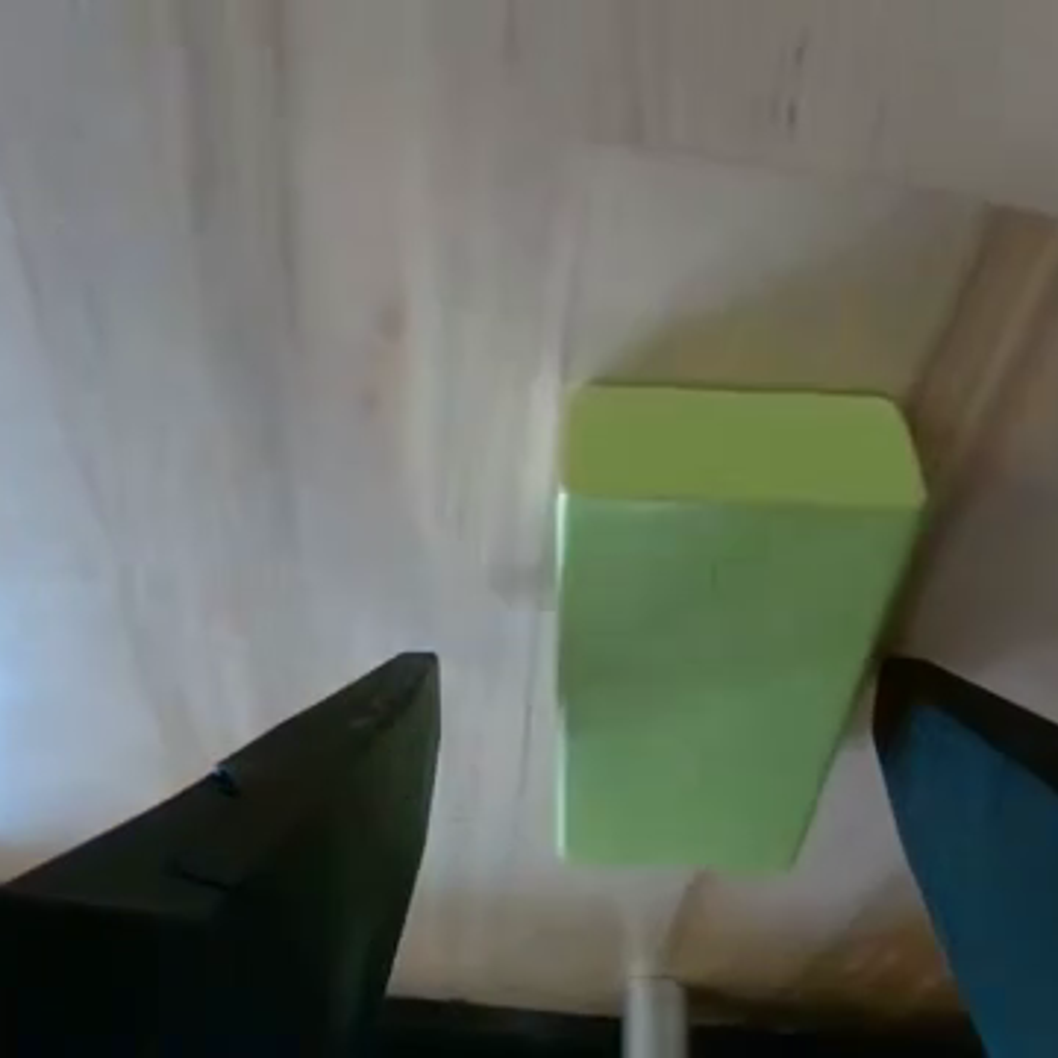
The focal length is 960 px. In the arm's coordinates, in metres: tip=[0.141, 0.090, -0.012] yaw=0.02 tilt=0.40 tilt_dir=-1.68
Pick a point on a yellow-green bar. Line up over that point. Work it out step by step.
Yellow-green bar: at (727, 621)
Where the gripper would land: (676, 704)
Error right in the image ≈ 0.003 m
Error up in the image ≈ 0.026 m
Image right, in the arm's axes = (cos(yaw), sin(yaw)) = (cos(0.02), sin(0.02)) = (1.000, 0.020)
Image up, in the arm's axes = (-sin(yaw), cos(yaw)) = (-0.020, 1.000)
Move = error right × image right + error up × image up = 0.003 × (1.000, 0.020) + 0.026 × (-0.020, 1.000) = (0.002, 0.026) m
New position = tip + move = (0.141, 0.090) + (0.002, 0.026) = (0.143, 0.116) m
Length of the move = √(0.002² + 0.026²) = 0.026 m
Lined up to begin with (within 0.02 m)? 0.026 ≥ 0.02, so no
